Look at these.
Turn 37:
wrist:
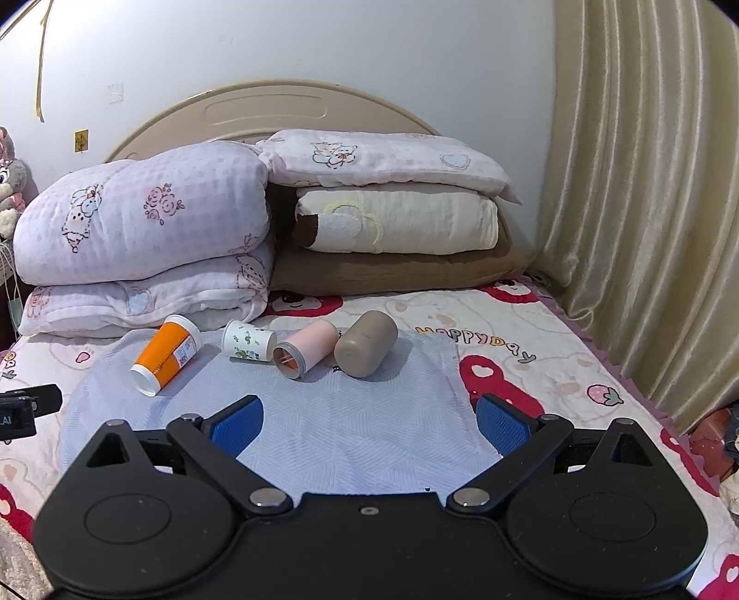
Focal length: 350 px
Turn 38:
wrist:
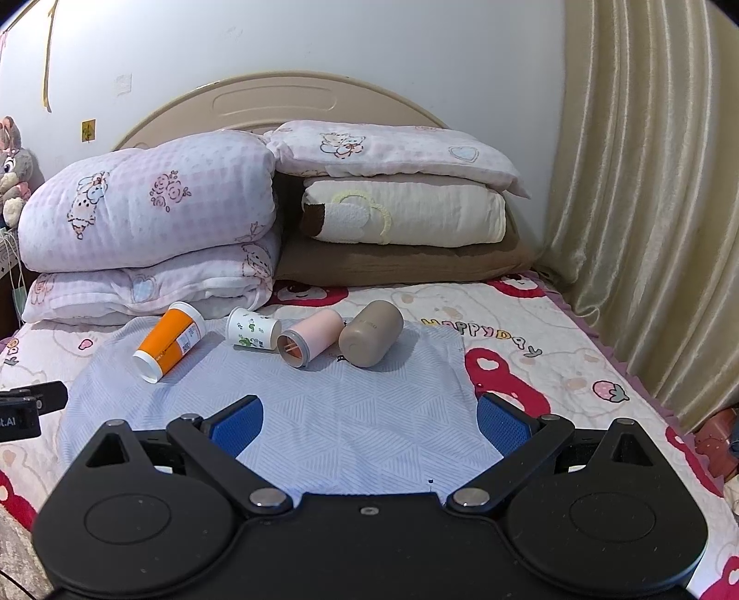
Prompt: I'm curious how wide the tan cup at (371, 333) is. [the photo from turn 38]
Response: The estimated width of the tan cup at (371, 333) is 74 millimeters.

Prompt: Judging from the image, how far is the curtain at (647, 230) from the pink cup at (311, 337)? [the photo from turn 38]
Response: The straight-line distance between the curtain at (647, 230) and the pink cup at (311, 337) is 954 millimeters.

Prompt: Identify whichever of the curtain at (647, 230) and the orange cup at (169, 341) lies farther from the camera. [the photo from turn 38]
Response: Between the curtain at (647, 230) and the orange cup at (169, 341), the one lying at greater depth is the curtain.

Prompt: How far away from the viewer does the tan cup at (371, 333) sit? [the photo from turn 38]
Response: The tan cup at (371, 333) has a depth from the camera of 513 millimeters.

